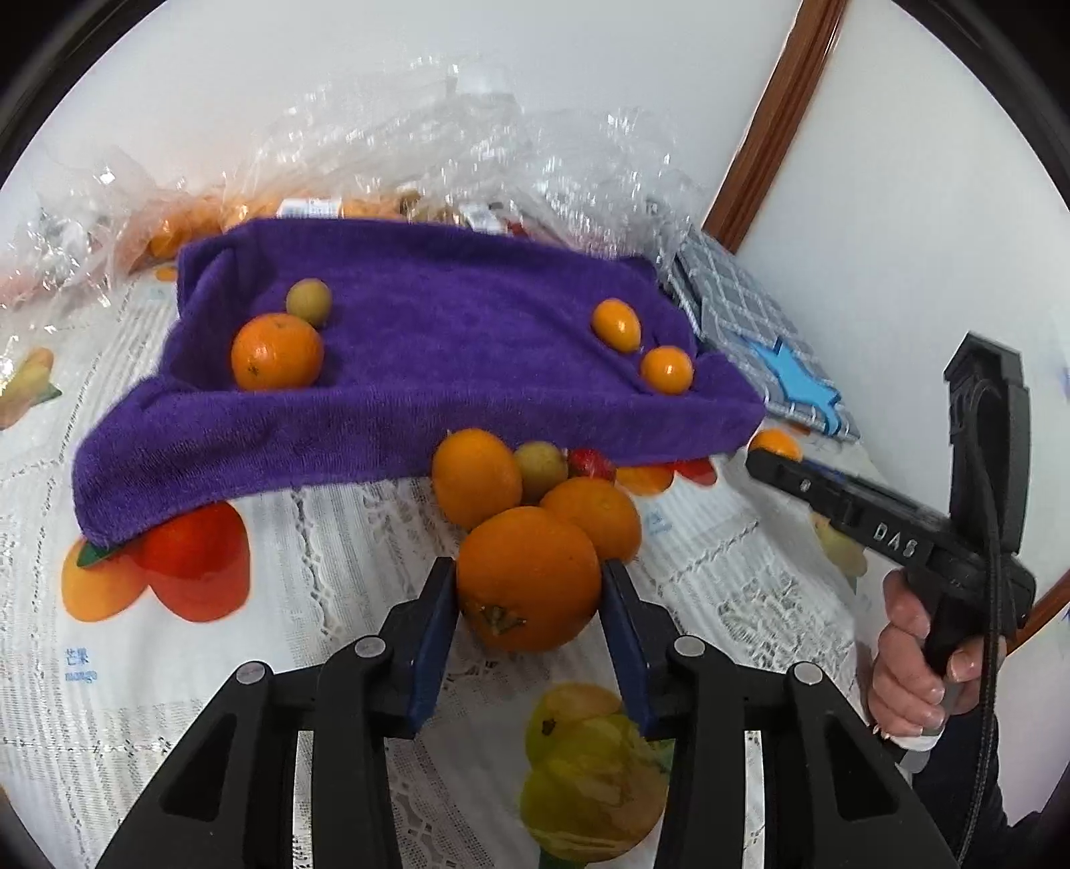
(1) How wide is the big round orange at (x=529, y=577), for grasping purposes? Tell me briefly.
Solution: Roughly 1.5 in.
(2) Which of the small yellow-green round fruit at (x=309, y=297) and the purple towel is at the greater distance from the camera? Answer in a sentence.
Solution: The purple towel is more distant.
